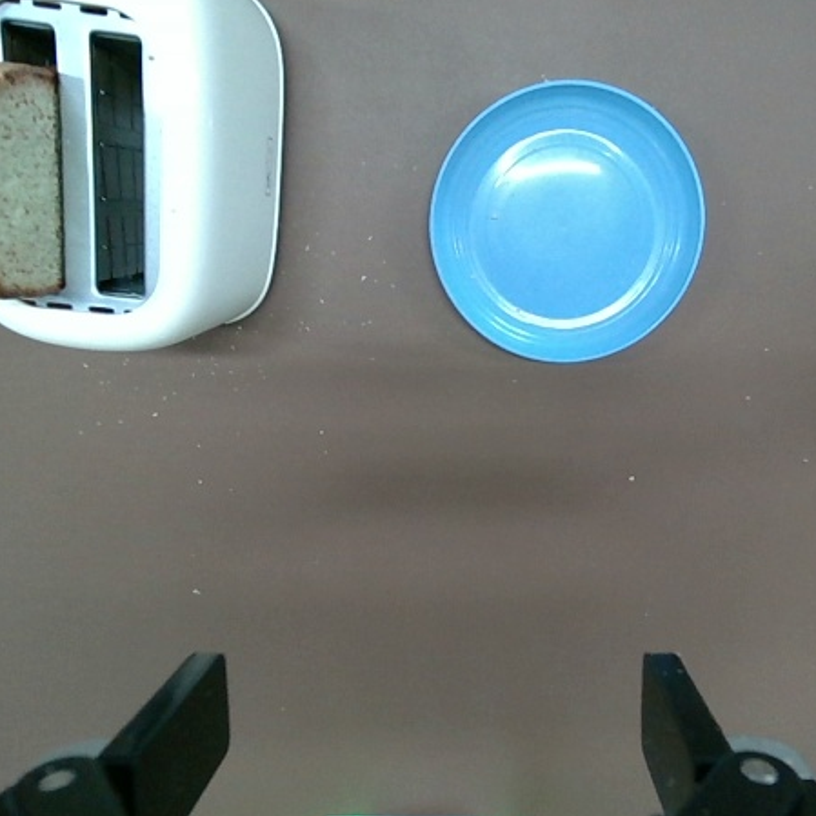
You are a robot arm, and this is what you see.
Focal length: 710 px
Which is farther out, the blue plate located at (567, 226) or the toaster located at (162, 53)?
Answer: the blue plate
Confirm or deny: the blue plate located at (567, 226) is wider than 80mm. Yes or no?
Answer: yes
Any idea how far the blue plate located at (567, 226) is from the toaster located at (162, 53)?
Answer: 0.287m
